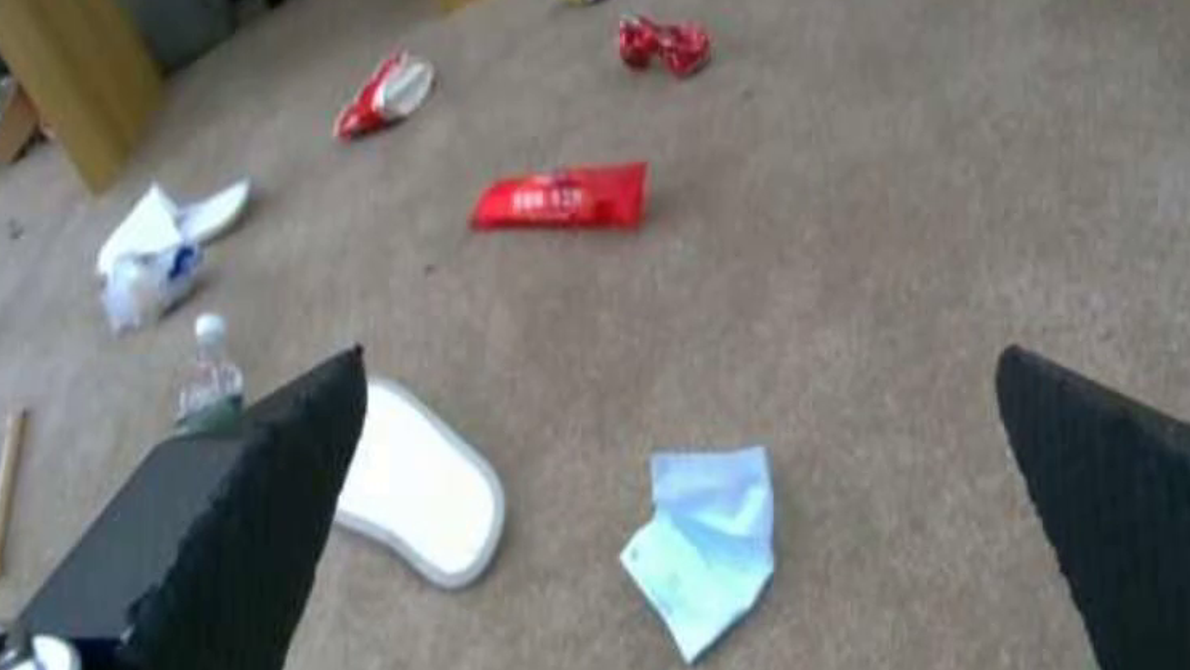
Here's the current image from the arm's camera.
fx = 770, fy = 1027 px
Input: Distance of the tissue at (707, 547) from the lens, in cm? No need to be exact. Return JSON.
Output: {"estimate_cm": 53}
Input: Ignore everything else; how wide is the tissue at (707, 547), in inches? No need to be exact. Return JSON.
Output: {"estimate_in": 4}
